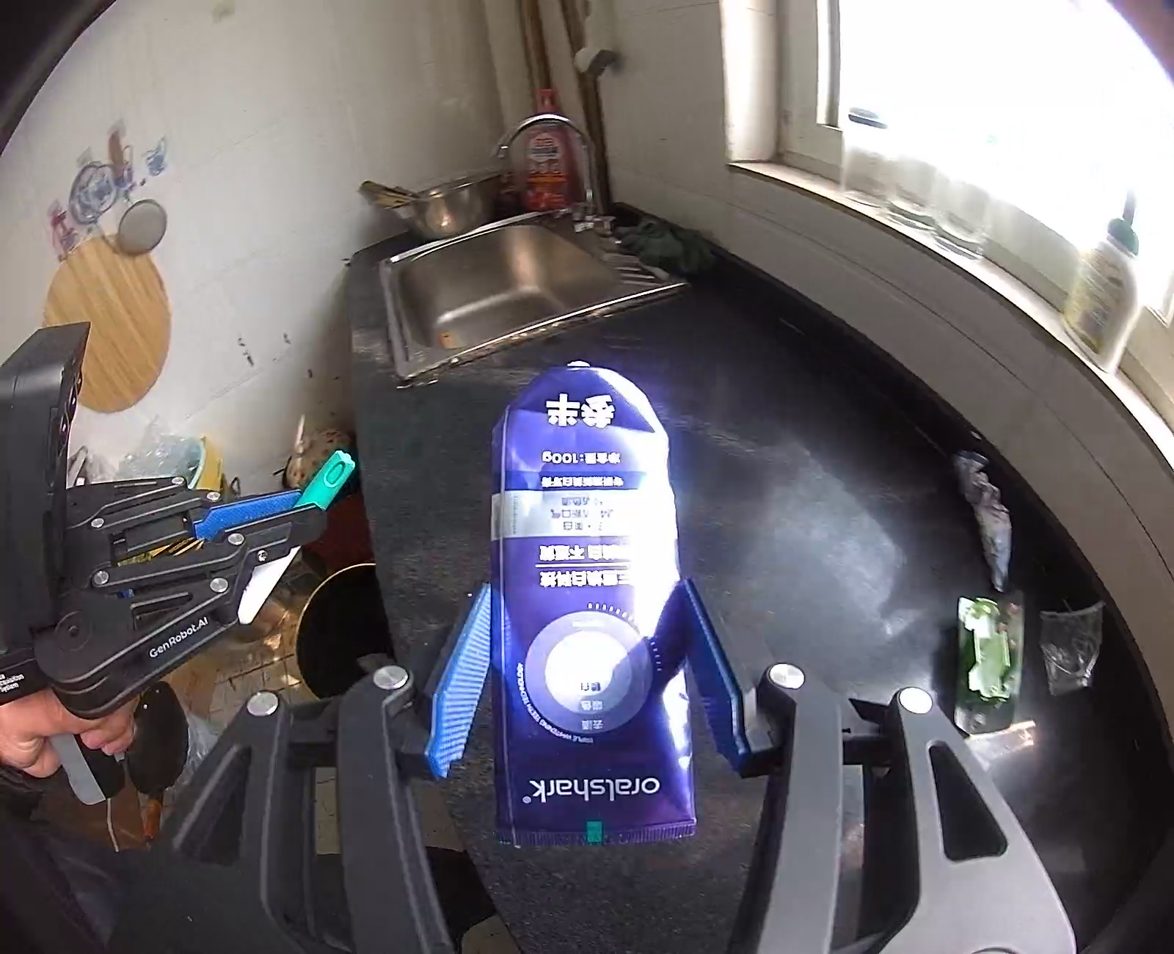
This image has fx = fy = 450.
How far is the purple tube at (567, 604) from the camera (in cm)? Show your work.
True span ≈ 4.7 cm
Edges: (491, 608), (670, 600)
Span in the image = √((670 - 491)² + (608 - 600)²) = 179 px
Distance from the camera = focal length × true span / span in the image = 450 × 4.7 / 179 = 11.8 cm
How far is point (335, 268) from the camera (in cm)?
89.2
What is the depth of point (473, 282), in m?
0.866
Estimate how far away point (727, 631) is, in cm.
9.3
